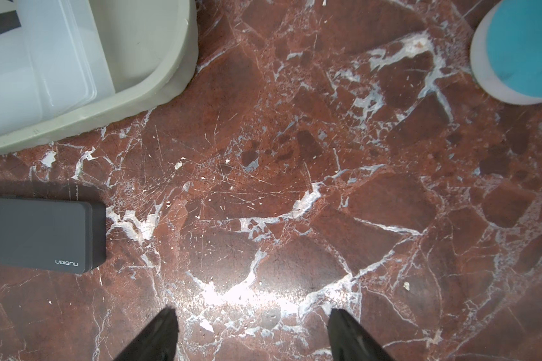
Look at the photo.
Fingertips to the black pencil case located at [24, 233], what's the distance, in cm? Use a full sentence.
The black pencil case located at [24, 233] sits 27.4 cm from the gripper's fingertips.
